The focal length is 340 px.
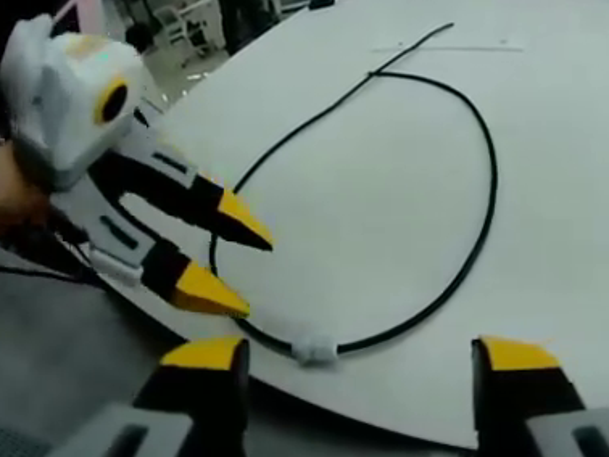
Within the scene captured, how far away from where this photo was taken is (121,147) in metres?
0.18

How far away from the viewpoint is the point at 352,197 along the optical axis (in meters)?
0.33

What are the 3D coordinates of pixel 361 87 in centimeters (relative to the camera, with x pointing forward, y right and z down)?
(48.2, 8.3, -21.5)

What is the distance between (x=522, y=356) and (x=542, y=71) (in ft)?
1.55

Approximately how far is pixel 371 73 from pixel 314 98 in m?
0.10

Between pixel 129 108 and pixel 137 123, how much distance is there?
0.115 feet

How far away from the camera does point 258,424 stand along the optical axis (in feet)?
0.73

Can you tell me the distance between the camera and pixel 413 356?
0.21 meters

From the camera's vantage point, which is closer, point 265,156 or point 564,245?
point 564,245

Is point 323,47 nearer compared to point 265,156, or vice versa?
point 265,156

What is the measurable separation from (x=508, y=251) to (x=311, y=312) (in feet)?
0.54

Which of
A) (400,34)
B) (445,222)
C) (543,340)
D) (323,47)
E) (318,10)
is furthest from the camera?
(318,10)

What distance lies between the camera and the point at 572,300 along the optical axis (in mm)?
184

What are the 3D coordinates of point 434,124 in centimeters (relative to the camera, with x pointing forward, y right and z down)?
(36.3, 15.0, -12.1)

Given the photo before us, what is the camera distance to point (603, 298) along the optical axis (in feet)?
0.56

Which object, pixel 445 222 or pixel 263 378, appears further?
pixel 445 222

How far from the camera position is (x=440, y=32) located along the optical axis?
1.797 ft

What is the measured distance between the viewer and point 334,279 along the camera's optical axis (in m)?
0.28

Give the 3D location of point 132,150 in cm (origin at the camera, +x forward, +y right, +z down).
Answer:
(18.9, -10.9, -4.5)

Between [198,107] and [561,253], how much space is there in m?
0.69

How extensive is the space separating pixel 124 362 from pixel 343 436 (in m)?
0.23

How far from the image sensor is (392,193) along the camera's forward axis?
0.32m

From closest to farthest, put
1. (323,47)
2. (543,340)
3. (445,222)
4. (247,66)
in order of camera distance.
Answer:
(543,340), (445,222), (323,47), (247,66)
